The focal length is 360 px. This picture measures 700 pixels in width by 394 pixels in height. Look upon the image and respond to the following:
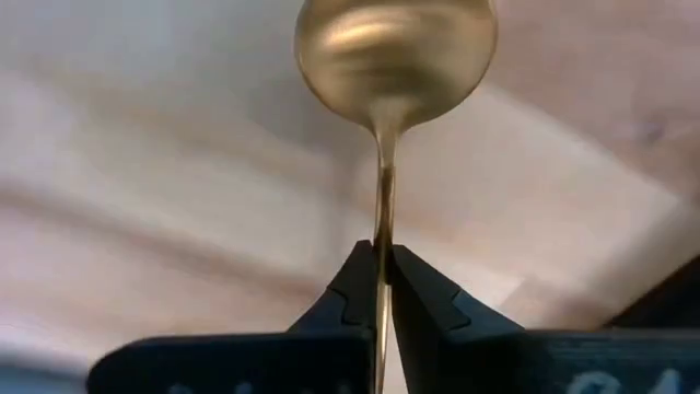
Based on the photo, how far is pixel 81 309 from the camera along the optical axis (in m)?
0.133

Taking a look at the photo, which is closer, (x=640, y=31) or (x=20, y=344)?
(x=640, y=31)

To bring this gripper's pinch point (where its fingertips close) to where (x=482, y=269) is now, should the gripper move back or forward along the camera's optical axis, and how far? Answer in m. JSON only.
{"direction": "forward", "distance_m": 0.022}

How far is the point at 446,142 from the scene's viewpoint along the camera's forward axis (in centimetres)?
10.1

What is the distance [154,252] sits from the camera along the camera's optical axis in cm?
12.0

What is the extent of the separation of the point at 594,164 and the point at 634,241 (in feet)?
0.138

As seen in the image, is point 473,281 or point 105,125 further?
point 473,281

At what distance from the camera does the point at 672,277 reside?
13.5 cm

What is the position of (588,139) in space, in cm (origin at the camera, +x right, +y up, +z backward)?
(6.7, 1.6, -10.2)

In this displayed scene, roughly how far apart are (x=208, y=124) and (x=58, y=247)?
73 mm

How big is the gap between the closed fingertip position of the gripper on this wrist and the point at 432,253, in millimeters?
23

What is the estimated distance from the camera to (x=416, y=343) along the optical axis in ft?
0.242

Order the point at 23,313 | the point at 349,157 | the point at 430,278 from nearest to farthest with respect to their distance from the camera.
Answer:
the point at 430,278 → the point at 349,157 → the point at 23,313

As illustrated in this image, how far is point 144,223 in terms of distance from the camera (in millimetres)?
113

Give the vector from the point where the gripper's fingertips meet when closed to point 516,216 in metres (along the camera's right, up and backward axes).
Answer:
(0.043, 0.012, -0.008)

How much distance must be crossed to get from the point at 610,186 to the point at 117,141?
0.148 m

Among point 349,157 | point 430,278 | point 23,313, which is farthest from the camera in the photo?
point 23,313

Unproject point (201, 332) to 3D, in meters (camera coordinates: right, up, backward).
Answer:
(-0.063, -0.055, -0.144)

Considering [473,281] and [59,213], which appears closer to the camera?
[59,213]

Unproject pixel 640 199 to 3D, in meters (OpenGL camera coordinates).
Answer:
(0.093, -0.001, -0.115)

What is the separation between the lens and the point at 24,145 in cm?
9.7

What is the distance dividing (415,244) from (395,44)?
0.067 meters

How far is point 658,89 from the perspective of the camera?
0.094 m

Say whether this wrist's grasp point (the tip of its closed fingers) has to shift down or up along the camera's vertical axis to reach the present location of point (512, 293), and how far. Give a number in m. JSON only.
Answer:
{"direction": "down", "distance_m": 0.020}

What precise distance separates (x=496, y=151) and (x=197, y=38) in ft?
0.278

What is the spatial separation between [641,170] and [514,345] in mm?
101

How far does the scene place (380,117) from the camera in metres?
0.088
